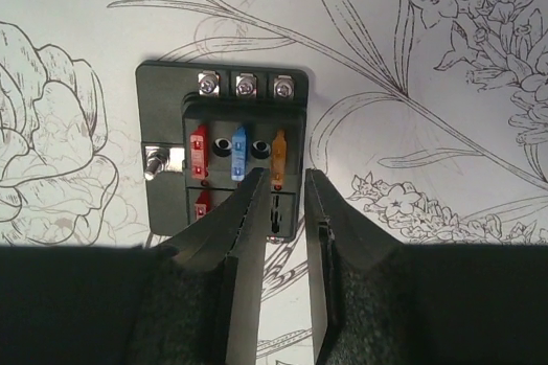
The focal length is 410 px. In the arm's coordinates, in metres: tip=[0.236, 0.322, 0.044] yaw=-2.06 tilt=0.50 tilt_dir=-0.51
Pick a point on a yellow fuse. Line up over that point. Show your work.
Yellow fuse: pixel (279, 146)
Spot straight below the gripper: (278, 160)
Error right in the picture ≈ 0.002 m
Error up in the picture ≈ 0.005 m
Picture right, in the arm's axes = (cos(yaw), sin(yaw)) = (cos(-2.06), sin(-2.06)) = (-0.470, -0.883)
Picture up, in the arm's axes = (-sin(yaw), cos(yaw)) = (0.883, -0.470)
Move = error right × picture right + error up × picture up = 0.002 × (-0.470, -0.883) + 0.005 × (0.883, -0.470) = (0.003, -0.004) m
New position = tip + move = (0.236, 0.322) + (0.003, -0.004) = (0.239, 0.318) m
Distance to move = √(0.003² + (-0.004)²) = 0.005 m
Lined up to begin with (within 0.02 m)? 0.005 < 0.02, so yes
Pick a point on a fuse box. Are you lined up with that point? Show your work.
Fuse box: pixel (217, 120)
Spot straight below the gripper: (278, 160)
Error right in the picture ≈ -0.024 m
Error up in the picture ≈ 0.015 m
Picture right, in the arm's axes = (cos(yaw), sin(yaw)) = (cos(-2.06), sin(-2.06)) = (-0.470, -0.883)
Picture up, in the arm's axes = (-sin(yaw), cos(yaw)) = (0.883, -0.470)
Move = error right × picture right + error up × picture up = -0.024 × (-0.470, -0.883) + 0.015 × (0.883, -0.470) = (0.025, 0.014) m
New position = tip + move = (0.236, 0.322) + (0.025, 0.014) = (0.261, 0.336) m
Distance to move = √(0.025² + 0.014²) = 0.029 m
Lined up (within 0.02 m)? 0.029 ≥ 0.02, so no
